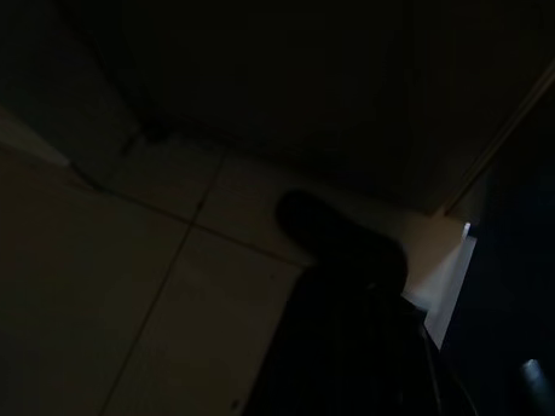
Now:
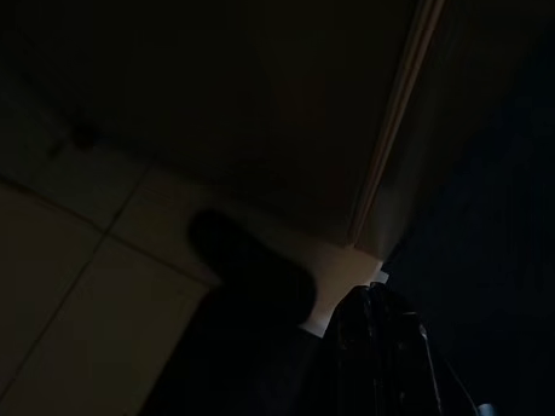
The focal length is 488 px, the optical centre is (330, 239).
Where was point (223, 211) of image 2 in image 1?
[306, 192]
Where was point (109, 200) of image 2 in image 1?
[190, 191]
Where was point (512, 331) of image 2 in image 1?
out of view
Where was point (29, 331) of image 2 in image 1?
[126, 327]
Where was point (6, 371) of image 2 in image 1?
[108, 368]
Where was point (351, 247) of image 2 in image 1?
[438, 215]
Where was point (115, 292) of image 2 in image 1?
[208, 280]
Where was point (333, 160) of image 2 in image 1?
[473, 107]
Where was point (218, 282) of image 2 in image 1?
[310, 261]
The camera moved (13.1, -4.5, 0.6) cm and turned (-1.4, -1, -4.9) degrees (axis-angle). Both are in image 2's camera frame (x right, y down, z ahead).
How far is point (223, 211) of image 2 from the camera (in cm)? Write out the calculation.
In image 1: (306, 192)
Lens distortion: small
Without the rotation = (306, 192) rotated by (1.4, 1, 4.9) degrees = (319, 178)
Parallax in x = 319 - 223 = 96 px
Pixels from centre = 319 - 330 = -11 px
Depth = (focal length * move right - pixels from centre * move ahead) / parallax = (488 * 13.1 - (-11) * 0.6) / 96 = (6392.8 - (-6.6)) / 96 = 6399.4 / 96 = 66.7 cm
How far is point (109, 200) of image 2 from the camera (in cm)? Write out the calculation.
In image 1: (190, 191)
Lens distortion: small
Without the rotation = (190, 191) rotated by (1.4, 1, 4.9) degrees = (204, 168)
Parallax in x = 204 - 109 = 95 px
Pixels from centre = 204 - 330 = -126 px
Depth = (focal length * move right - pixels from centre * move ahead) / parallax = (488 * 13.1 - (-126) * 0.6) / 95 = (6392.8 - (-75.6)) / 95 = 6468.4 / 95 = 68.1 cm
